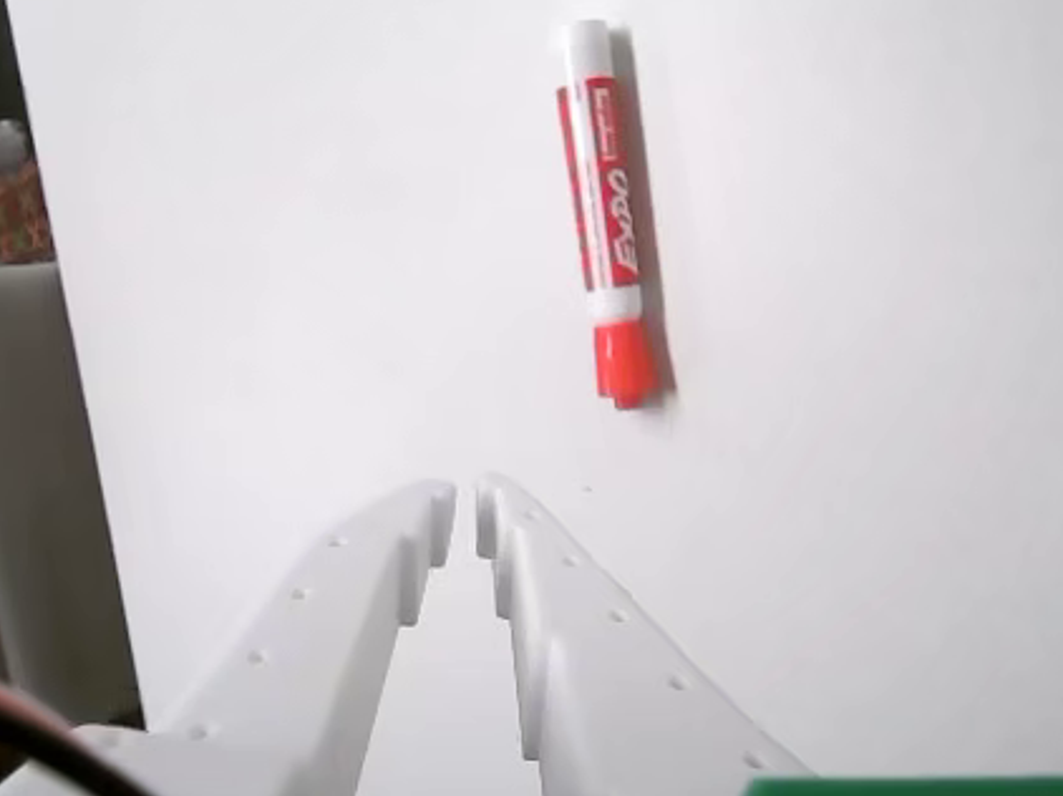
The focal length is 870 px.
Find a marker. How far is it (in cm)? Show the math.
Position in the image: (590, 96)
Endpoints: (579, 24), (633, 406)
Size in the image = √((633 - 579)² + (406 - 24)²) = 386 px
Real size ≈ 11.7 cm
Depth = focal length × real size / size in the image = 870 × 11.7 / 386 = 26.4 cm
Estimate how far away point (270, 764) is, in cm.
7.8
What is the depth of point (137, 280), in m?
0.466
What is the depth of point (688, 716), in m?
0.084
